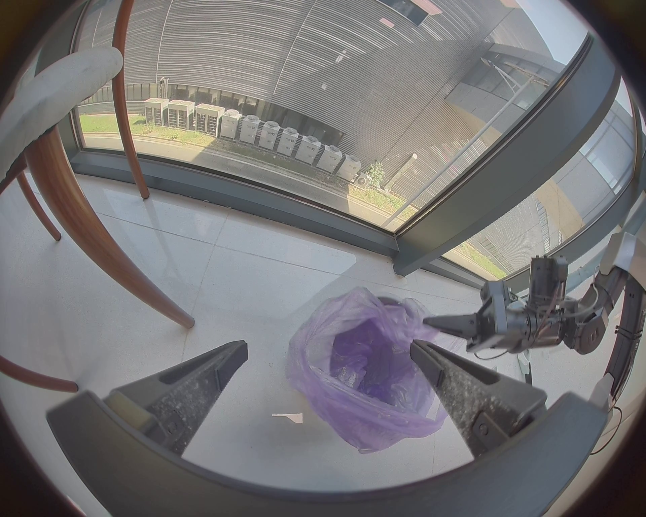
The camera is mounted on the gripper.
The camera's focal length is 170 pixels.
Q: In this picture, how far from the camera is the point at (280, 223)? Round it.
A: About 53 cm.
Q: In this picture, how far from the camera is the point at (339, 249)? Round it.
A: About 59 cm.
Q: In this picture, how far from the camera is the point at (378, 251)? Round it.
A: About 66 cm.
Q: In this picture, how far from the camera is the point at (393, 131)? Round it.
A: About 38 cm.
Q: In this picture, how far from the camera is the point at (333, 168)? Round it.
A: About 49 cm.
Q: In this picture, how far from the camera is the point at (229, 392)? Round it.
A: About 28 cm.
Q: What's the camera's distance to the point at (283, 208)? Round it.
A: The camera is 51 cm from the point at (283, 208).
